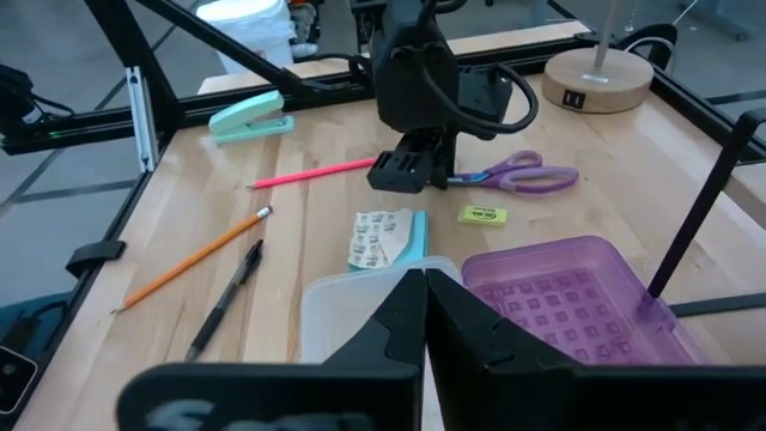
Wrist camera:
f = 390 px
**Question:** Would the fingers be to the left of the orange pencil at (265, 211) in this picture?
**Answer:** nope

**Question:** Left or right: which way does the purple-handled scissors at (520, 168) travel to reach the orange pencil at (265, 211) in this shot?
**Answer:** left

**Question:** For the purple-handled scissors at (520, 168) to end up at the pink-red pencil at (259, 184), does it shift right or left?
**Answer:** left

